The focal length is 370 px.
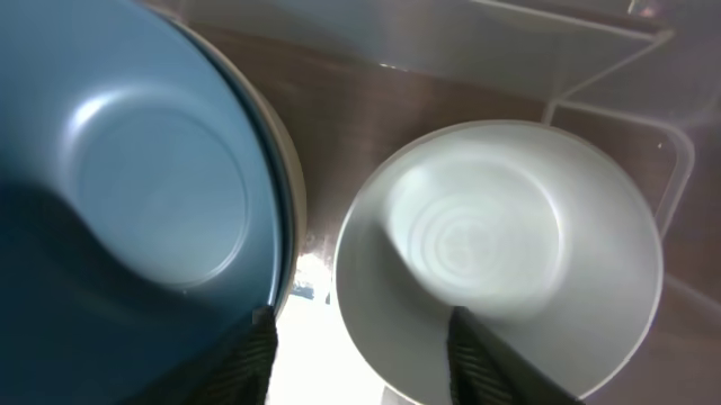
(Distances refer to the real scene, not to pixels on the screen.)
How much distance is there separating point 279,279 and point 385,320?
6.3cm

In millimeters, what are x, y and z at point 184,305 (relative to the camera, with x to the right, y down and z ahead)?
(-88, 53, 186)

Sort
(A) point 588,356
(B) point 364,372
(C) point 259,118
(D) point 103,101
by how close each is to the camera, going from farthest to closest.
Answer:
(B) point 364,372 > (D) point 103,101 > (A) point 588,356 > (C) point 259,118

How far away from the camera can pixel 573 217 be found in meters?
0.163

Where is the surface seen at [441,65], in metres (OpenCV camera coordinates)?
(0.044, -0.070, 0.190)

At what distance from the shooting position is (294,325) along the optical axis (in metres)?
0.225

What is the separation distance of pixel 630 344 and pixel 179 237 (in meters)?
0.204

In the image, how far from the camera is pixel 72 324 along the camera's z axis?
172 millimetres

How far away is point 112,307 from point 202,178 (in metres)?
0.080

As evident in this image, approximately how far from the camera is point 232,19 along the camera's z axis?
200 mm

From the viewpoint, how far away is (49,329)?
6.59 inches

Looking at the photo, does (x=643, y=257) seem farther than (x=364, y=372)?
No

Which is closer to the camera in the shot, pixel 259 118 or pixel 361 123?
pixel 259 118

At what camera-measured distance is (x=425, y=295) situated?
191 mm

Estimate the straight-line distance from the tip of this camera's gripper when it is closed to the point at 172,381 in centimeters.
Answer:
4.8

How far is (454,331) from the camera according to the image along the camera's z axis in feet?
0.290

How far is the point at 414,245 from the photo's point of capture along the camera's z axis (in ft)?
0.618

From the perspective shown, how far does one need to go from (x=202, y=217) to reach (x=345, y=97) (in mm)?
98

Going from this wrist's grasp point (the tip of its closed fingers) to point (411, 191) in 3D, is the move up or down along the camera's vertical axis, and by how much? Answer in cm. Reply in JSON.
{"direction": "up", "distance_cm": 3.9}

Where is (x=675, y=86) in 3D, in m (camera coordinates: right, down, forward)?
(0.157, -0.057, 0.178)

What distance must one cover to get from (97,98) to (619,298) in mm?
240

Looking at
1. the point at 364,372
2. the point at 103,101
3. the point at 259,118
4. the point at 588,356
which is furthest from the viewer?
the point at 364,372

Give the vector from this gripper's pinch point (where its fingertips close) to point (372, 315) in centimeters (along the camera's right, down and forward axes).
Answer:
(0.7, 1.6, 6.6)

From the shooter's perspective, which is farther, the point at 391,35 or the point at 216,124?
the point at 391,35

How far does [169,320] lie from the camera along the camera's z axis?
7.15 inches

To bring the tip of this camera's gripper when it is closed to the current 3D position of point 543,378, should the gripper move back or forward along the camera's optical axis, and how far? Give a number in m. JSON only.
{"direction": "back", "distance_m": 0.035}

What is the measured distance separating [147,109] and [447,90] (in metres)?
0.149
